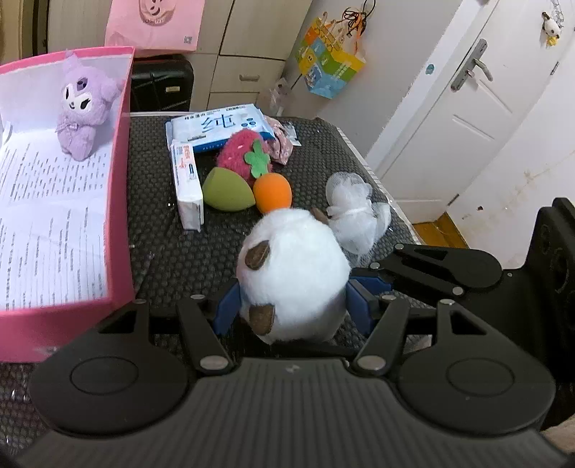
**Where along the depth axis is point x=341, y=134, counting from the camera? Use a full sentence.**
The distance from the camera to point x=341, y=134 comes out to 19.2 inches.

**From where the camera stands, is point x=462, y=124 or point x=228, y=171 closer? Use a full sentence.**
In the depth comparison of point x=462, y=124 and point x=228, y=171, the closer one is point x=228, y=171.

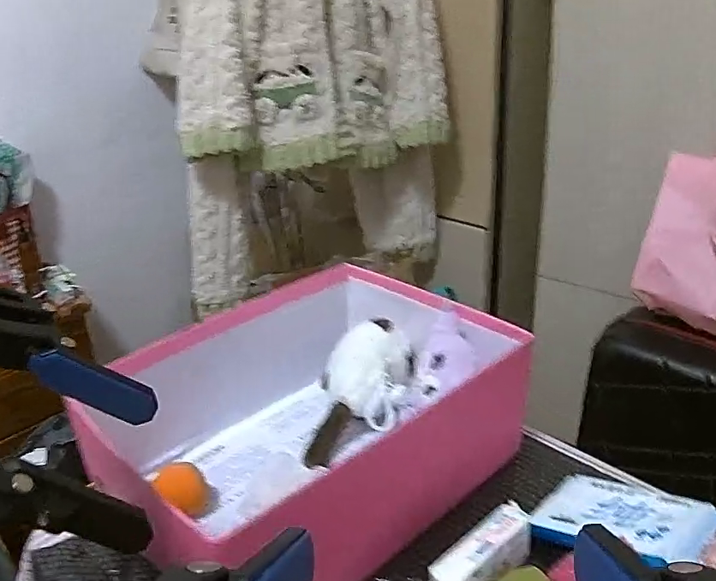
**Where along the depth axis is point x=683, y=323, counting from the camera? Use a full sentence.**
The distance from the camera to point x=683, y=323 comes out to 39.0 inches.

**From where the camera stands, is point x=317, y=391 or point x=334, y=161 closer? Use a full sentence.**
In the depth comparison of point x=317, y=391 and point x=334, y=161, the closer one is point x=317, y=391.

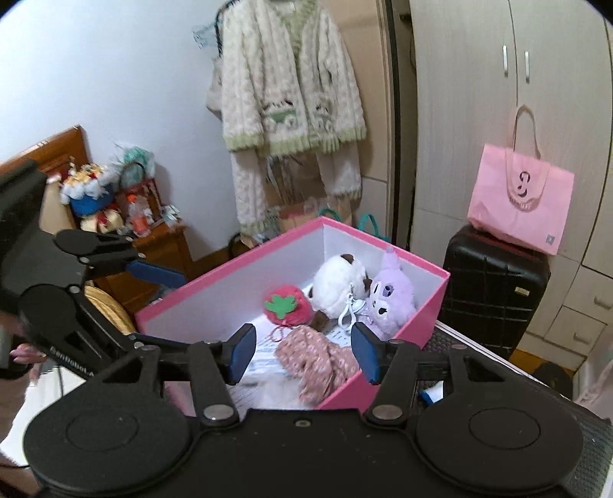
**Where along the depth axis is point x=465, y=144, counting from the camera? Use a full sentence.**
The distance from the camera to point x=465, y=144 comes out to 30.7 inches.

